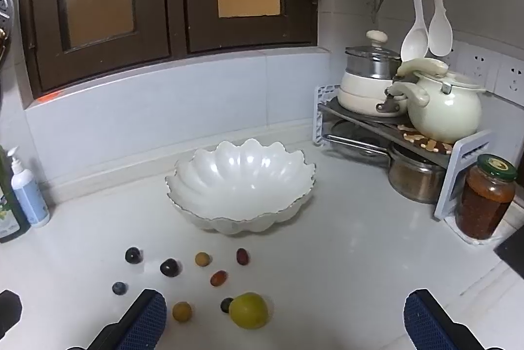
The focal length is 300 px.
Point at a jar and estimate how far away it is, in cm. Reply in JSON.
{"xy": [489, 187], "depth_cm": 43.4}
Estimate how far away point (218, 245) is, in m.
0.493
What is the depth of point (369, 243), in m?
0.495
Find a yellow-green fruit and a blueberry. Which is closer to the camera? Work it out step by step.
Yellow-green fruit: at (246, 309), depth: about 34.7 cm
Blueberry: at (170, 267), depth: about 42.6 cm
Compare the depths: 34.7 < 42.6
Closer to the camera: yellow-green fruit
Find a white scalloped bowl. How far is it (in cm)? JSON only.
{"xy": [230, 189], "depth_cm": 61.6}
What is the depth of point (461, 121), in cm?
47.8
